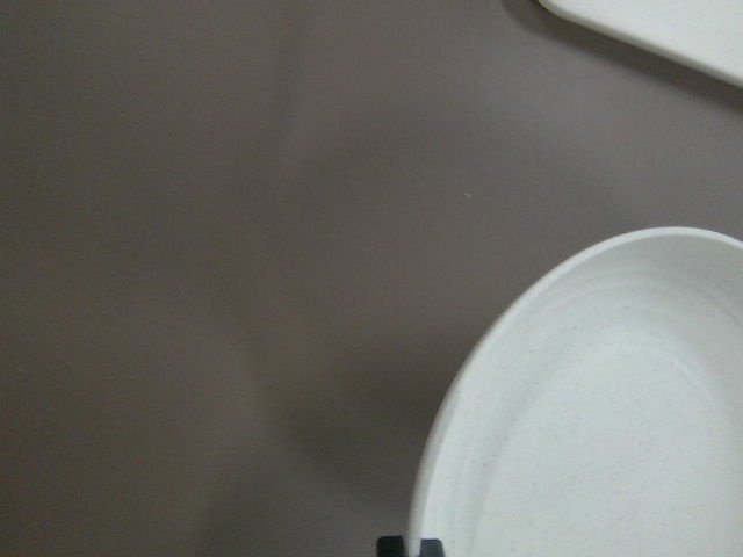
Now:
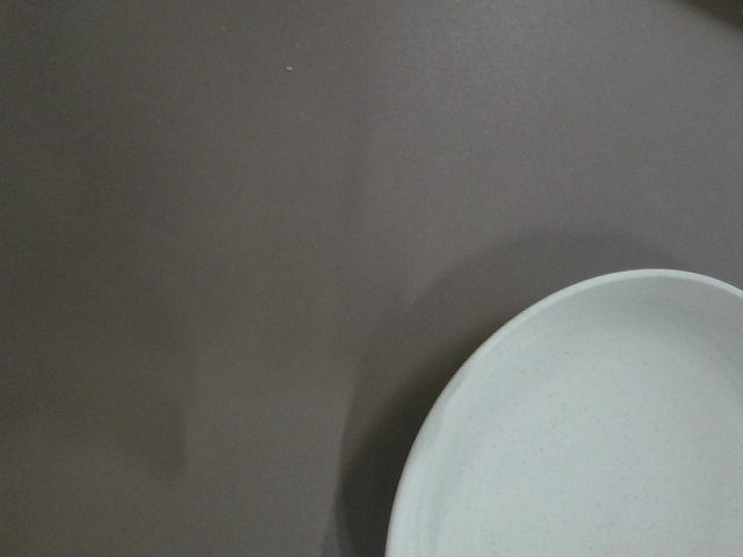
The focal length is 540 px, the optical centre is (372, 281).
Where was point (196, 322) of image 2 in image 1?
hidden
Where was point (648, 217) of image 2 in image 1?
out of view
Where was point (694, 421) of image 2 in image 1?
out of view
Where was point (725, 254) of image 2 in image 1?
out of view
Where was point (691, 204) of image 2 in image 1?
out of view
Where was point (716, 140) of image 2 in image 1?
out of view
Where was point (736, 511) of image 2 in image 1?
out of view
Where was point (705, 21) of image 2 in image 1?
out of view
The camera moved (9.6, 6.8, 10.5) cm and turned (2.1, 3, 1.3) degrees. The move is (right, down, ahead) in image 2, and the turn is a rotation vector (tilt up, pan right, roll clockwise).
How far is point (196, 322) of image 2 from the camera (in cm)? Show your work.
Match in image 1: hidden, so can't triangulate
Depth ≈ 18.6 cm
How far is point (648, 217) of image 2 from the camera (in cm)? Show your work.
Match in image 1: out of view, so can't triangulate
Depth ≈ 22.8 cm
